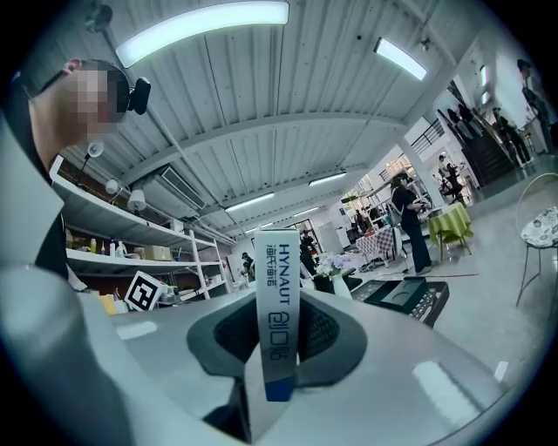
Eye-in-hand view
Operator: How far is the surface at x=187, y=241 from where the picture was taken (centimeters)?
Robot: 196.1 centimeters
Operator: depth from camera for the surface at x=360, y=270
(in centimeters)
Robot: 286.0 centimeters
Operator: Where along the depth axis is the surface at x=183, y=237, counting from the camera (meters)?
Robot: 1.736 meters
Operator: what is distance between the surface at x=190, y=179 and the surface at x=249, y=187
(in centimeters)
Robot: 137.5 centimeters
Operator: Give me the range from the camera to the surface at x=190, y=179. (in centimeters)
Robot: 207.1 centimeters
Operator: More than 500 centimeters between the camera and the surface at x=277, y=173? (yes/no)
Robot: No
